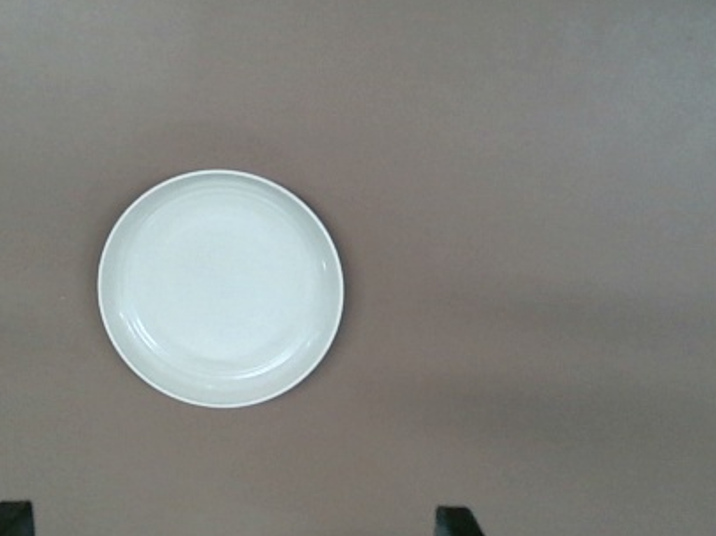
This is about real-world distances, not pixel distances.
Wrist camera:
how far is it pixel (101, 459) to pixel (340, 387)
Answer: about 0.226 m
Estimate the distance that separates pixel (621, 415) and pixel (609, 485).
Answer: about 0.067 m
What depth would a depth sensor at the camera report for pixel (621, 415)?
Answer: about 0.614 m
Find the depth of pixel (101, 459).
Answer: about 0.591 m
Taking 0.4 m as the threshold, is pixel (583, 494) beyond it from the camera? True or false?
Answer: true
Tell me the distance from the camera to pixel (396, 489).
Answer: about 0.615 m
Please tell me the depth of pixel (375, 187) as seen from the camera.
Answer: about 0.556 m
What's the depth to pixel (340, 387)?
Answer: about 0.591 m
